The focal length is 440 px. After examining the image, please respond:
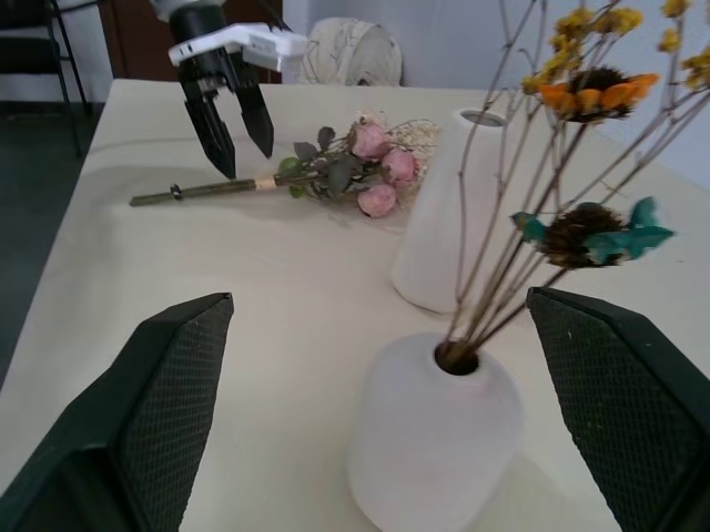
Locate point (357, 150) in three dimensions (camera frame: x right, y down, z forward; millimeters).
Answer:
(8, -104, 394)

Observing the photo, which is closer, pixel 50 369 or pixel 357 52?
pixel 50 369

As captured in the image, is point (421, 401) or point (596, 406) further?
point (421, 401)

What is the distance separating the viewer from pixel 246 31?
0.34 m

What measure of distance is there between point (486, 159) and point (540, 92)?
10.6 centimetres

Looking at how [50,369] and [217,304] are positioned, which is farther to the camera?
[50,369]

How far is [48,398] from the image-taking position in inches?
9.88

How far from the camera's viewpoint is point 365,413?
184 mm

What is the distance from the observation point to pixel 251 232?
40.5 cm

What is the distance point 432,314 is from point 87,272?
272 mm

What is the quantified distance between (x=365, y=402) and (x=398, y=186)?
26.5 centimetres

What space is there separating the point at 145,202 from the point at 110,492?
1.329 ft

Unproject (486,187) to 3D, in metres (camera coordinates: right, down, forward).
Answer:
(0.087, -0.049, 0.277)

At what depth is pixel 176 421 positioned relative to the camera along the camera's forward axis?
6.9cm

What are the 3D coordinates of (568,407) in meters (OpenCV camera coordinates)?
(0.043, 0.028, 0.085)

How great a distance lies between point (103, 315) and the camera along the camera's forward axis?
0.31m

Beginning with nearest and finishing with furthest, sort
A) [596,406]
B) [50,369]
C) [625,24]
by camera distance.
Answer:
[596,406], [625,24], [50,369]

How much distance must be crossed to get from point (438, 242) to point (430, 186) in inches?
1.49

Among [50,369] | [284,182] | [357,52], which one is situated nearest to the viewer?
[50,369]

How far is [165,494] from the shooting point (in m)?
0.07

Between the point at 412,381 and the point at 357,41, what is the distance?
1054mm

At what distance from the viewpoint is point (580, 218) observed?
138 mm

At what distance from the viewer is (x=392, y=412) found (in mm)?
171
